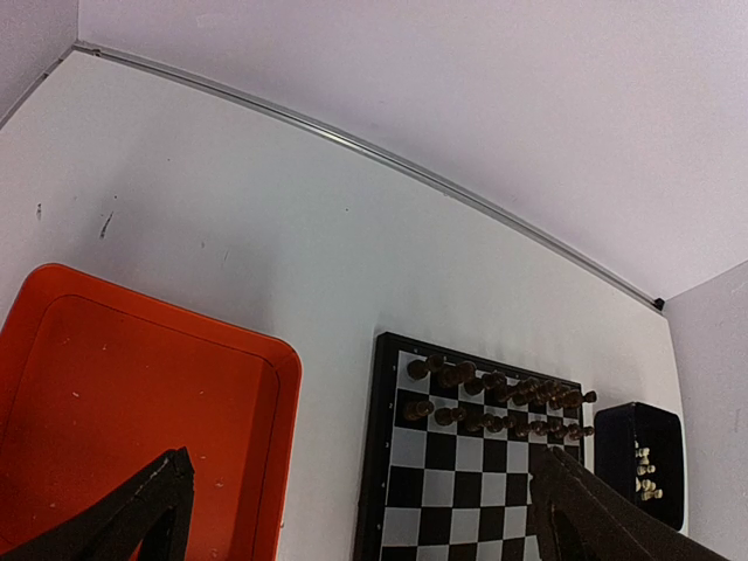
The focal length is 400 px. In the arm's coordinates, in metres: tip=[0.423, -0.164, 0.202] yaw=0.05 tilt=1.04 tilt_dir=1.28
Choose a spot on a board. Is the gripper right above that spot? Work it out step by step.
Board: pixel (445, 490)
Where the gripper would land: (225, 468)
Gap right in the image ~ 0.172 m
Gap up in the image ~ -0.015 m
Image right, in the arm's axes = (cos(yaw), sin(yaw)) = (cos(0.05), sin(0.05)) = (0.999, 0.050)
Image up, in the arm's axes = (-sin(yaw), cos(yaw)) = (-0.050, 0.999)
Move = gap right * image right + gap up * image up = 0.172 * (0.999, 0.050) + (-0.015) * (-0.050, 0.999) = (0.173, -0.006) m
New position = tip + move = (0.423, -0.164) + (0.173, -0.006) = (0.596, -0.170) m
Distance to move = sqrt(0.173**2 + (-0.006)**2) = 0.173 m
Lined up (within 0.02 m)? 0.173 >= 0.02, so no
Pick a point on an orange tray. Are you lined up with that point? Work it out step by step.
Orange tray: pixel (118, 376)
Where the gripper would land: (225, 468)
Gap right in the image ~ -0.082 m
Gap up in the image ~ 0.050 m
Image right, in the arm's axes = (cos(yaw), sin(yaw)) = (cos(0.05), sin(0.05)) = (0.999, 0.050)
Image up, in the arm's axes = (-sin(yaw), cos(yaw)) = (-0.050, 0.999)
Move = gap right * image right + gap up * image up = -0.082 * (0.999, 0.050) + 0.050 * (-0.050, 0.999) = (-0.084, 0.046) m
New position = tip + move = (0.423, -0.164) + (-0.084, 0.046) = (0.339, -0.118) m
Distance to move = sqrt((-0.084)**2 + 0.046**2) = 0.096 m
Lined up (within 0.02 m)? 0.096 >= 0.02, so no
